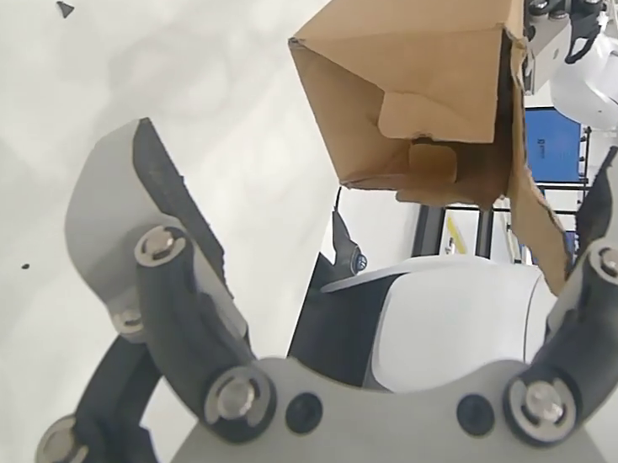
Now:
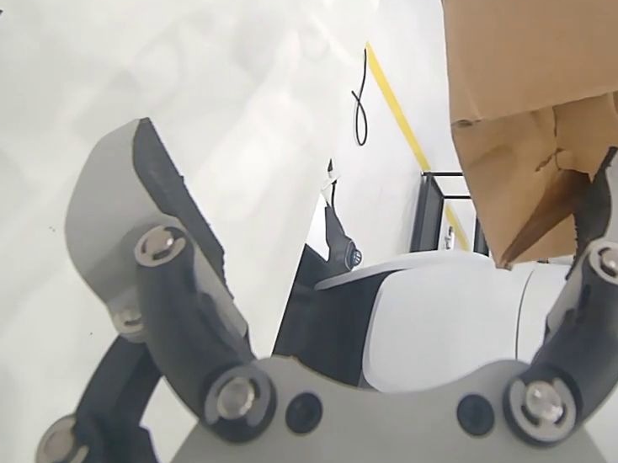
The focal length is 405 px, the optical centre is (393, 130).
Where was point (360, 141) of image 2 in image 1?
hidden
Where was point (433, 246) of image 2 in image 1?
[434, 251]
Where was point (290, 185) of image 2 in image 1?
[311, 184]
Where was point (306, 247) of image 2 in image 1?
[320, 252]
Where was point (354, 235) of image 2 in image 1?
[359, 240]
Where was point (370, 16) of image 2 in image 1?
hidden
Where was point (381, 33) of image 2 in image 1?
hidden
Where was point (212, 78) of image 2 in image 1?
[248, 79]
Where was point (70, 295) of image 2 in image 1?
hidden
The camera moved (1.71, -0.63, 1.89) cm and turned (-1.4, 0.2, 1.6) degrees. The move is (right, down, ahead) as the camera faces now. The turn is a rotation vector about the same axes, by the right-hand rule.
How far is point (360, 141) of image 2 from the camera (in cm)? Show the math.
In image 1: hidden, so can't triangulate
Depth by eye ≈ 188.8 cm
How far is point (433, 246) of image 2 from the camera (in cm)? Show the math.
In image 1: (434, 251)
Lens distortion: small
Corrected for the turn = (434, 251) rotated by (1.4, -0.2, -1.6) degrees = (435, 239)
Parallax in y = 239 − 246 = -7 px, too small to triangulate
Depth by eye ≈ 267.5 cm
